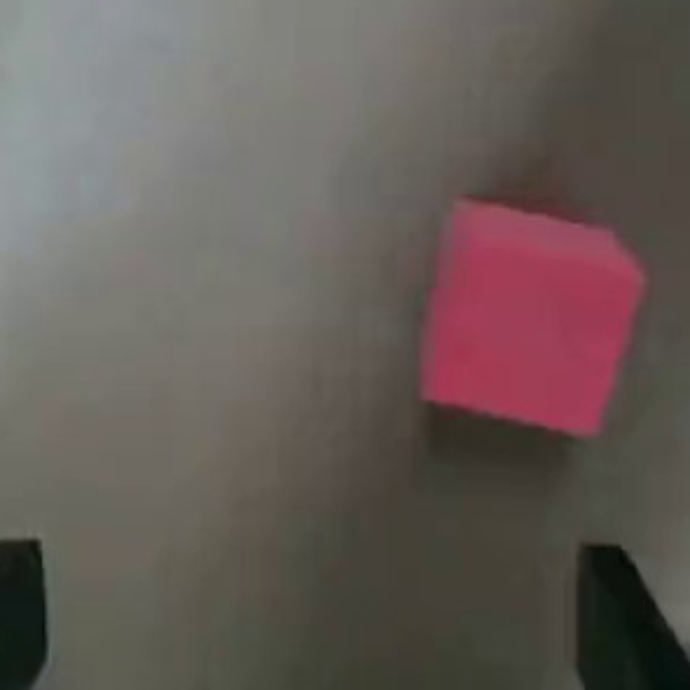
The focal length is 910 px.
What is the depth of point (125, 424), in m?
0.367
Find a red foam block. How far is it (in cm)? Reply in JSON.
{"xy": [534, 295], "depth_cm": 28.9}
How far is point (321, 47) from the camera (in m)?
0.318
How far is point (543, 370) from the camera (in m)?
0.297
